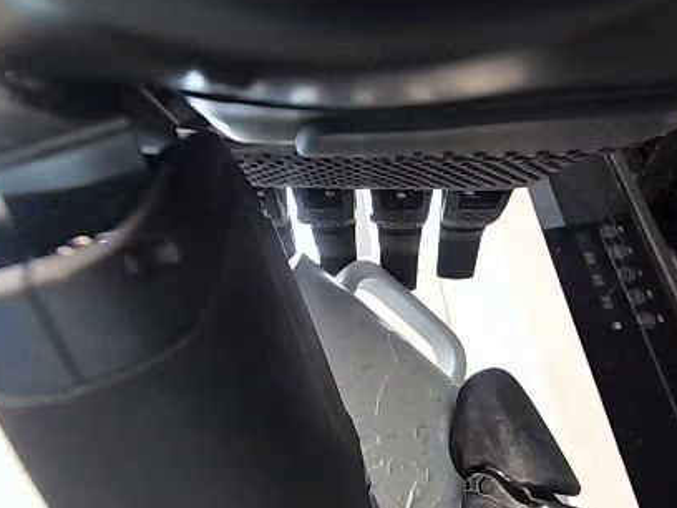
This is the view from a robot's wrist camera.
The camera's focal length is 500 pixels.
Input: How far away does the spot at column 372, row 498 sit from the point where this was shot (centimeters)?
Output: ~9.4 centimeters
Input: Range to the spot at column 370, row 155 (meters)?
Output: ~0.064 meters
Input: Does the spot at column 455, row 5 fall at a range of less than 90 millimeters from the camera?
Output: yes
